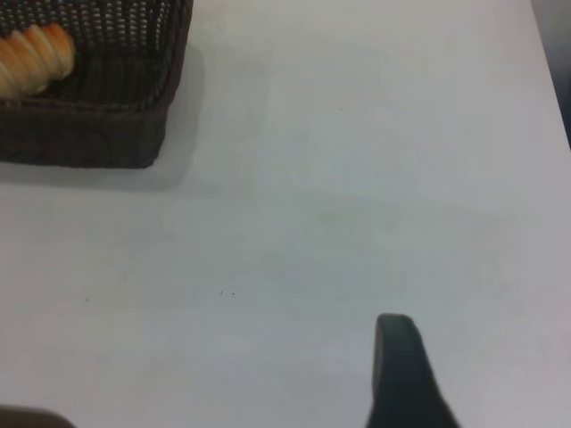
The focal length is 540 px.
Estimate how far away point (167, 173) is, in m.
0.510
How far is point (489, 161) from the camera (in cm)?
54.6
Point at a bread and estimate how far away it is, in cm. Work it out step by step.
Pixel: (37, 58)
Edges: (37, 25), (37, 92)
Size in pixels = 92 - 25 = 67 px
Physical size ≈ 5.9 cm
Depth = focal length * physical size / size in pixels = 540 * 5.9 / 67 = 47.6 cm
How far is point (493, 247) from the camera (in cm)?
49.6
